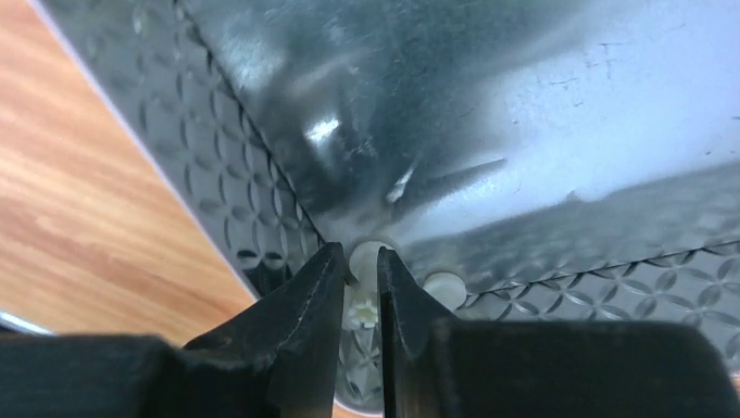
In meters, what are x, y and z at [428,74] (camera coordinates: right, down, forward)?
(0.017, -0.039, 0.133)

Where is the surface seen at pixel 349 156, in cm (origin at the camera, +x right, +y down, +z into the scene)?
(-0.7, -1.7, 15.2)

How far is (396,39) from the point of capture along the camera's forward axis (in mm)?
128

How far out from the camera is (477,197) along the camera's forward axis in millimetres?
155

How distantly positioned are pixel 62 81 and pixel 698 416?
179mm

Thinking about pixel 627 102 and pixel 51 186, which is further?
pixel 51 186

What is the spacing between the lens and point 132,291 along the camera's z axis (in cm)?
20.7

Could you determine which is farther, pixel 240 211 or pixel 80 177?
pixel 80 177

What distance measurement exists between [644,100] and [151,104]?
13.3 cm

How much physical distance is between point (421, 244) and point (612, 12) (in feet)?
0.304

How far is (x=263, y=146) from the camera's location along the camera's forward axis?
150 millimetres

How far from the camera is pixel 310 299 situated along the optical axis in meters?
0.100

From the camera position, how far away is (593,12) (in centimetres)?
11.8

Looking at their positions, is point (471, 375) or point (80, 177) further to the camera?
point (80, 177)

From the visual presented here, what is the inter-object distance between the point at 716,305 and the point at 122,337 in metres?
0.169

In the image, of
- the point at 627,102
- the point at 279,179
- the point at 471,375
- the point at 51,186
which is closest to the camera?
the point at 471,375

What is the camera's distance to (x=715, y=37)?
4.64 inches

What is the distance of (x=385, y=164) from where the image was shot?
15.2cm

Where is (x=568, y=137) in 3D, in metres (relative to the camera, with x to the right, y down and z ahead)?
(0.060, -0.022, 0.139)

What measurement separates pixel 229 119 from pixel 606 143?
0.113 meters

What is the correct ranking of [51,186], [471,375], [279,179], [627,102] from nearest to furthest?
1. [471,375]
2. [627,102]
3. [279,179]
4. [51,186]

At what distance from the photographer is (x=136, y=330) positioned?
0.224 meters
